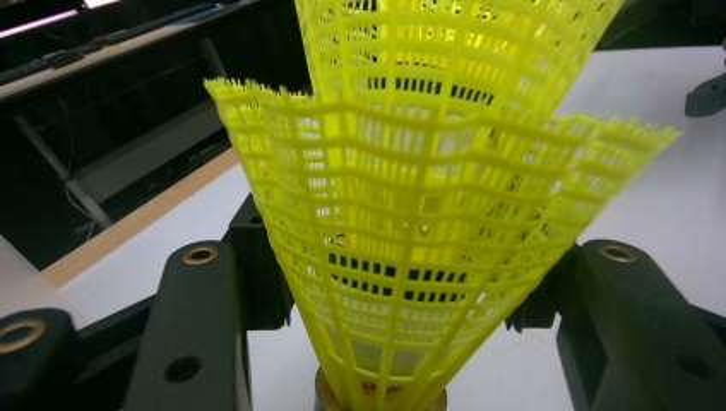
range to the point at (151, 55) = 3.3 ft
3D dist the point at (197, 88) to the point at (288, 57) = 2.6 ft
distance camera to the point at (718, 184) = 0.8 ft
